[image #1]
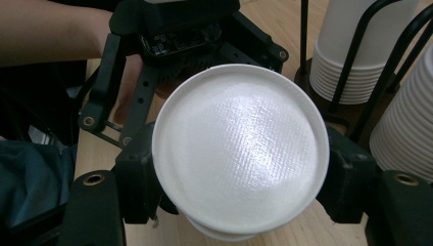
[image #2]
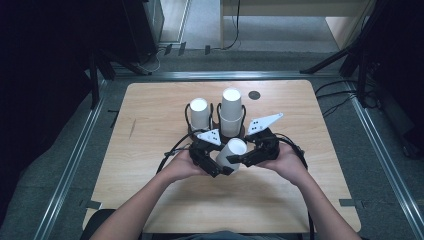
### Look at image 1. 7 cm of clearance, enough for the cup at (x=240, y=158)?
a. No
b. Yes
b. Yes

